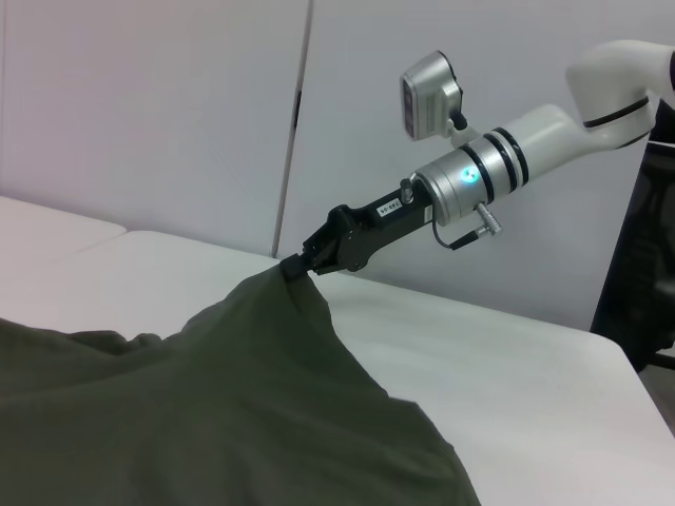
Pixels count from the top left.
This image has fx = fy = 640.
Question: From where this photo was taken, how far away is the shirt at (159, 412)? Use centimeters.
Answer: That's 40.2 centimeters.

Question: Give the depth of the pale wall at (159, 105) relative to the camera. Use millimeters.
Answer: The camera is 794 millimeters from the pale wall at (159, 105).

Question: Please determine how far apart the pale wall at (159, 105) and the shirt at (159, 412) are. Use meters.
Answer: I get 0.495 meters.

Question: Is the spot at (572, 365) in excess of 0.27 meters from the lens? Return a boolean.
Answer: True

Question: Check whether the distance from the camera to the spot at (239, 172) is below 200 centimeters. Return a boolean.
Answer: True

